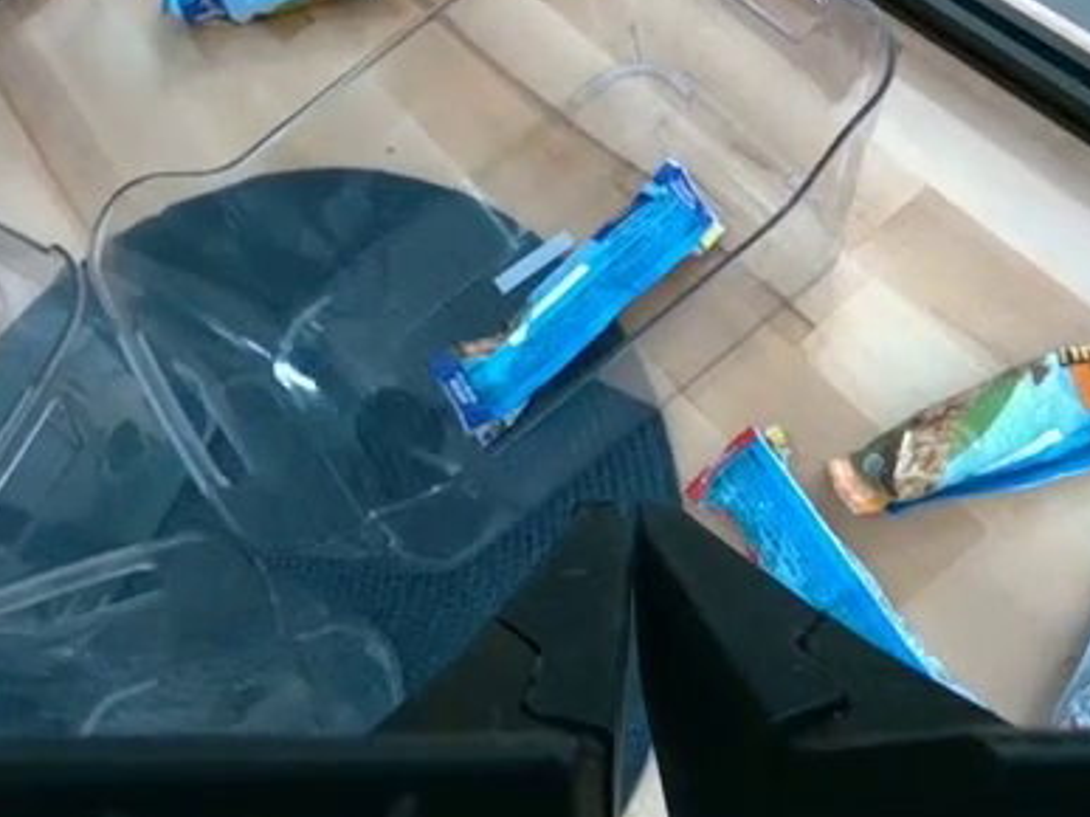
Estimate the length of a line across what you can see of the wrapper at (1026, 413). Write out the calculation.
True span: about 3.9 cm
Edges: (1012, 371), (1049, 481)
Span in pixels = sqrt((1049 - 1012)^2 + (481 - 371)^2) = 116 px
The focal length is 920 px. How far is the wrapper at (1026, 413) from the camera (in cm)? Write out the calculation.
Distance from the camera = focal length * true span / span in pixels = 920 * 3.9 / 116 = 30.9 cm
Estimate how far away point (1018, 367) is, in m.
0.316
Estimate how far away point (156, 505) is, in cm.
29.9
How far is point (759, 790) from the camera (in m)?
0.065
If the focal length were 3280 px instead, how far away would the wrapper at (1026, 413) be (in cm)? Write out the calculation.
Distance from the camera = focal length * true span / span in pixels = 3280 * 3.9 / 116 = 110.3 cm
